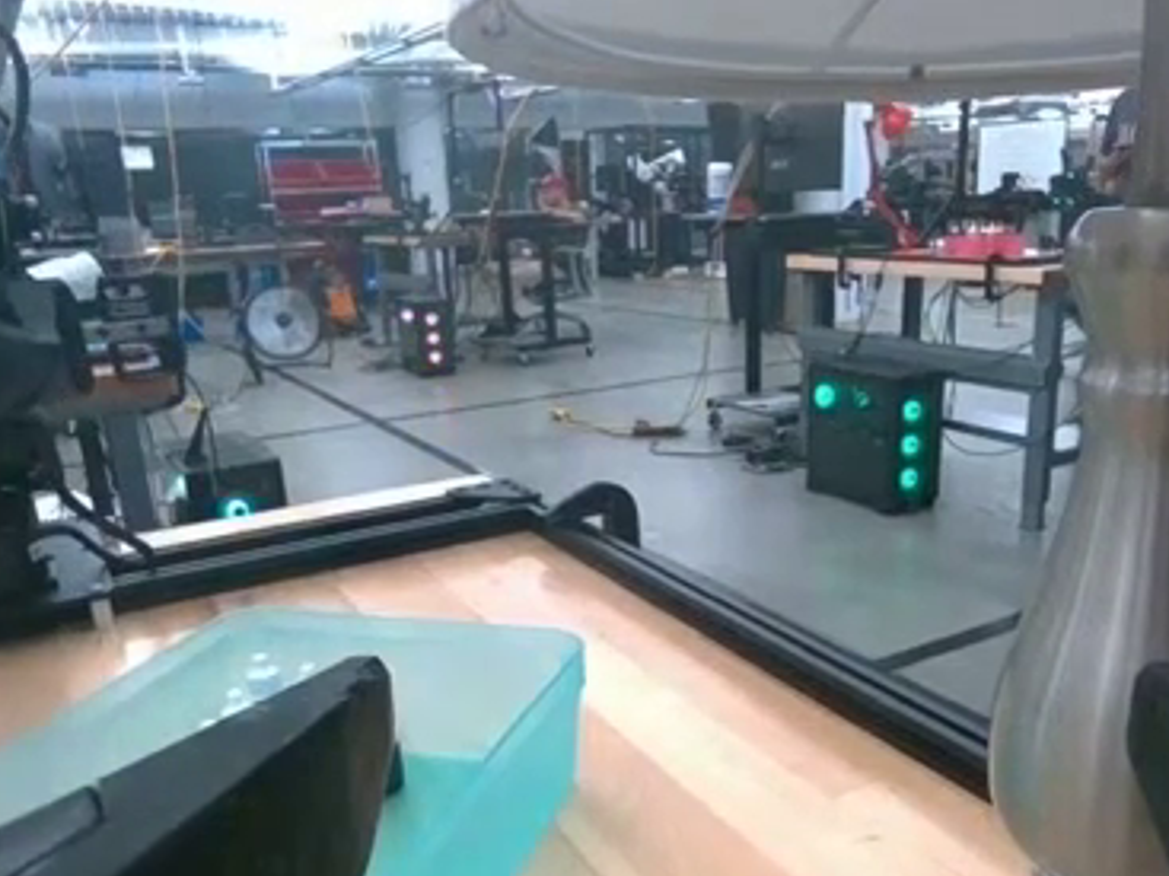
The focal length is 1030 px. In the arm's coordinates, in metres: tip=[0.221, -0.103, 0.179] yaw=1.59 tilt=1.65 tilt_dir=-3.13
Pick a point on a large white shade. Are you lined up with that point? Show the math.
Large white shade: pixel (651, 39)
Spot straight below the gripper: below the image
Error right in the image ≈ -0.009 m
Error up in the image ≈ 0.163 m
Image right, in the arm's axes = (cos(yaw), sin(yaw)) = (cos(1.59), sin(1.59)) = (-0.019, 1.000)
Image up, in the arm's axes = (-sin(yaw), cos(yaw)) = (-1.000, -0.019)
Move = error right * image right + error up * image up = -0.009 * (-0.019, 1.000) + 0.163 * (-1.000, -0.019) = (-0.163, -0.012) m
New position = tip + move = (0.221, -0.103) + (-0.163, -0.012) = (0.058, -0.115) m
Length of the move = sqrt((-0.163)^2 + (-0.012)^2) = 0.163 m
Lined up (within 0.02 m)? 0.163 >= 0.02, so no
